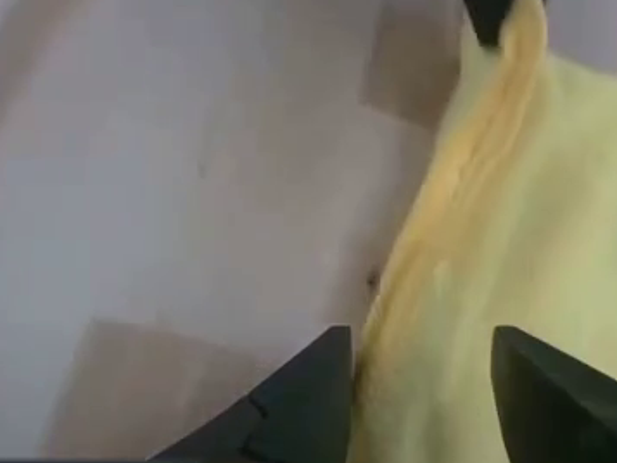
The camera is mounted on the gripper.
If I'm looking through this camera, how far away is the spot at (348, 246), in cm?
13.6 cm
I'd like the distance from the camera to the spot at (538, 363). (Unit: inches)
3.3 in
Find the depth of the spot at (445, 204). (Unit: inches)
5.4 in
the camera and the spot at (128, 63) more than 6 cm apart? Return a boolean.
true
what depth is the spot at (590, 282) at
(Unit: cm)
14.3 cm
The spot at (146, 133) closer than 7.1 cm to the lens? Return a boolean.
false
